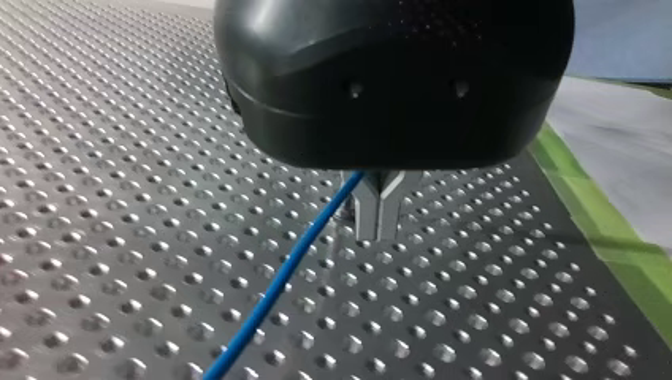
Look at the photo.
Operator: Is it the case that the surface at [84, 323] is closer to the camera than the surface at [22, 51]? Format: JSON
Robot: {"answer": true}
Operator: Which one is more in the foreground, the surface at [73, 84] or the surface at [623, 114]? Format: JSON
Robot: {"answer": "surface at [73, 84]"}
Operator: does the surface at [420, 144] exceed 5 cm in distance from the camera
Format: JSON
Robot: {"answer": true}
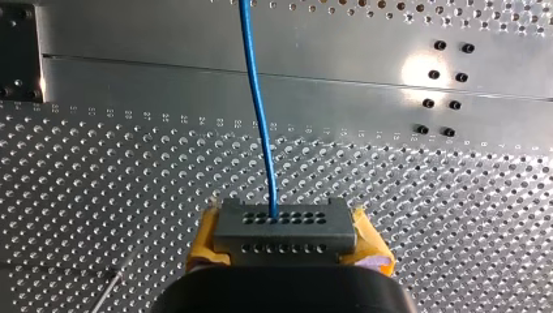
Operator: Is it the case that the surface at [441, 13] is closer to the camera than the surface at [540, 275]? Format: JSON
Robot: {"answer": true}
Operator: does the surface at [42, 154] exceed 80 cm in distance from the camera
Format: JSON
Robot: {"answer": false}
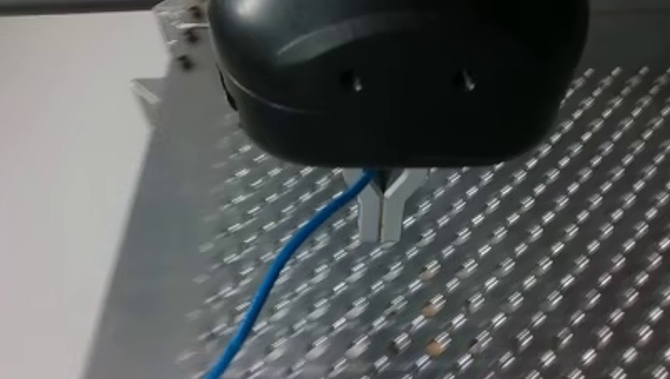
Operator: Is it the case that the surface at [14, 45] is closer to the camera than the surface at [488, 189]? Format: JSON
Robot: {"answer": false}
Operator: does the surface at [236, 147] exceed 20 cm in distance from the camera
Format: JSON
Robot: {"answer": true}
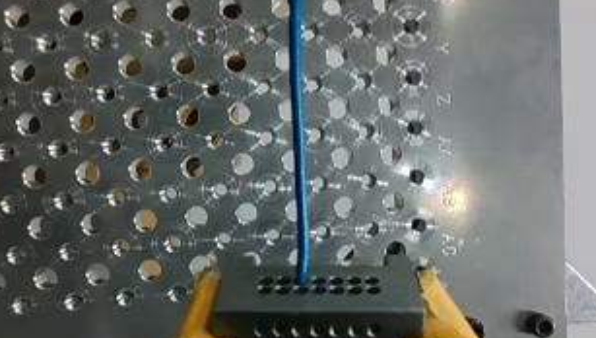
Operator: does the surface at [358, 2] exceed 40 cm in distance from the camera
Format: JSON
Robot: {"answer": false}
